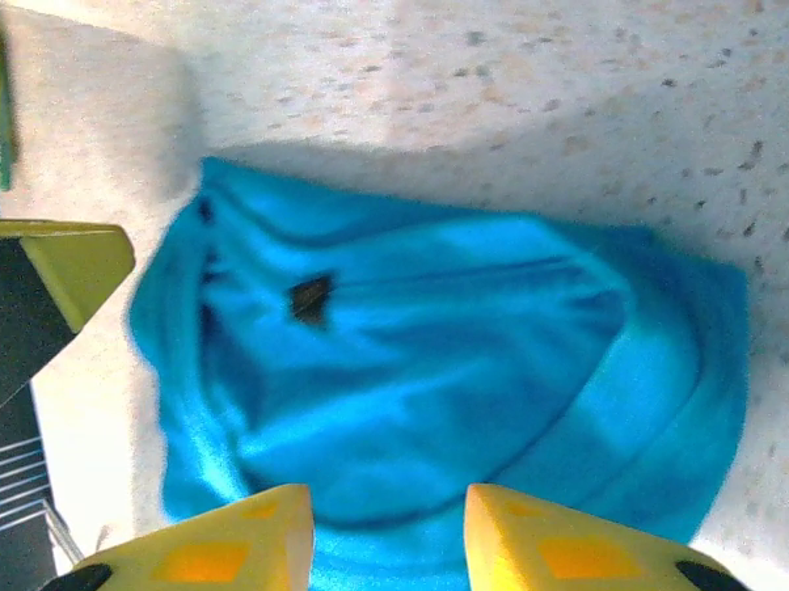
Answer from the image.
| gripper-frame up/down to the blue cloth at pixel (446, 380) | 1 mm up. |
| sideways alignment to the blue cloth | 15 mm to the right. |
| the small dark tag side relative to gripper (left/right) | Left. |
| end effector to the small dark tag axial | 70 mm. |
| lens-to-blue cloth distance | 130 mm. |
